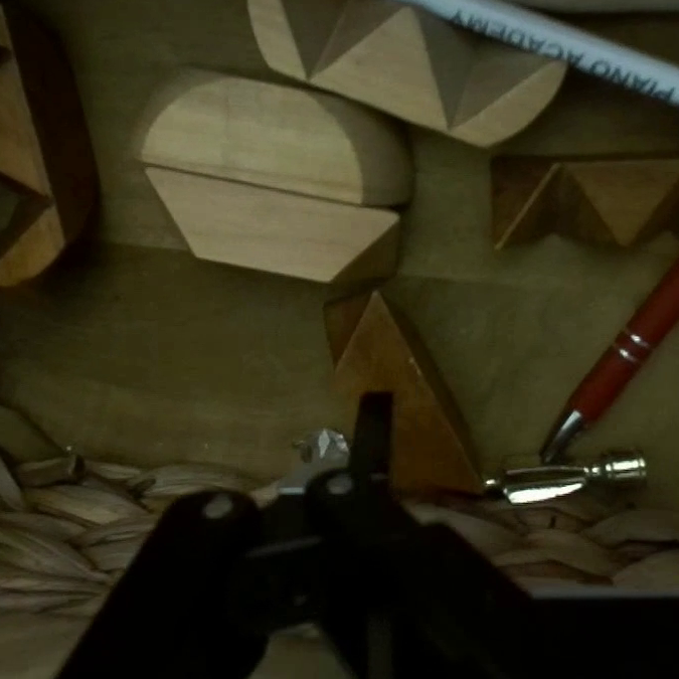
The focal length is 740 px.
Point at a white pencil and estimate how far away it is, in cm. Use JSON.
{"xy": [575, 54], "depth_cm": 16.7}
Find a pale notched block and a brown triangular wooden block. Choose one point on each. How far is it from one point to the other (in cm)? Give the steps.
Pale notched block: pixel (415, 64), depth ~ 16.8 cm
Brown triangular wooden block: pixel (410, 396), depth ~ 19.7 cm
Offset in the image plane ~ 7.8 cm
Depth offset = 19.7 - 16.8 = 2.9 cm
Distance = sqrt(offset in the image plane**2 + depth offset**2) = sqrt(7.8**2 + 2.9**2) = 8.3 cm
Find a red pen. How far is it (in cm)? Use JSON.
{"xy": [647, 336], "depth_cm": 19.9}
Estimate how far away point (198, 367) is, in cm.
22.2
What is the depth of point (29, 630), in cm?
17.1
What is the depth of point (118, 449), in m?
0.23
